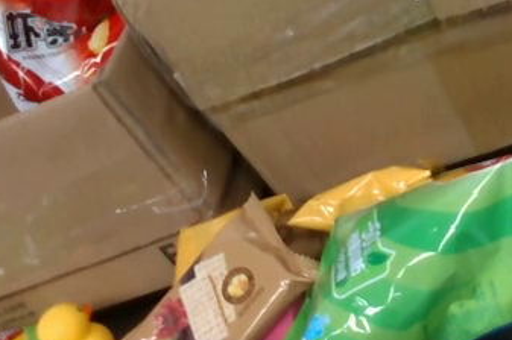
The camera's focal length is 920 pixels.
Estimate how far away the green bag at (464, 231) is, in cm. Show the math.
Physical span ≈ 6.6 cm
Opposite edges: (443, 176), (500, 325)
Span in the image = √((500 - 443)² + (325 - 176)²) = 160 px
Distance = focal length × physical span / span in the image = 920 × 6.6 / 160 = 38.0 cm
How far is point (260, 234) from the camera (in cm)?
46.3
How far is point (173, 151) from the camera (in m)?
0.511
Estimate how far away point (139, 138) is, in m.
0.500
